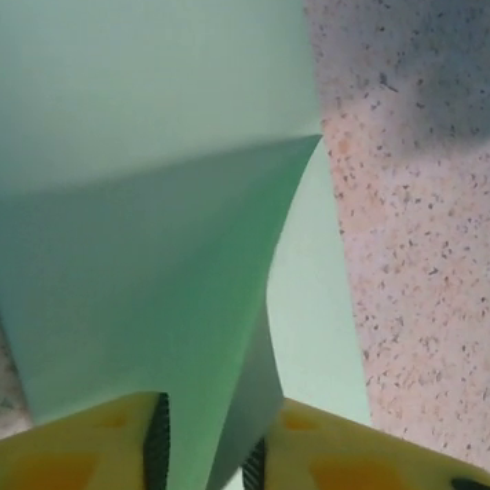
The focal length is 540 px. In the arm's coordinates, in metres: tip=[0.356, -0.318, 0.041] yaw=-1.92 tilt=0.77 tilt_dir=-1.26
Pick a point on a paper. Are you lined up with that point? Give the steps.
Paper: pixel (131, 98)
Spot straight below the gripper: (127, 376)
Gap right in the picture ≈ 0.000 m
Gap up in the picture ≈ 0.059 m
Picture right, in the arm's axes = (cos(yaw), sin(yaw)) = (cos(-1.92), sin(-1.92)) = (-0.342, -0.940)
Picture up, in the arm's axes = (-sin(yaw), cos(yaw)) = (0.940, -0.342)
Move = gap right * picture right + gap up * picture up = 0.000 * (-0.342, -0.940) + 0.059 * (0.940, -0.342) = (0.055, -0.020) m
New position = tip + move = (0.356, -0.318) + (0.055, -0.020) = (0.411, -0.338) m
Distance to move = sqrt(0.055^2 + (-0.020)^2) = 0.059 m
Lined up (within 0.02 m)? 0.059 >= 0.02, so no
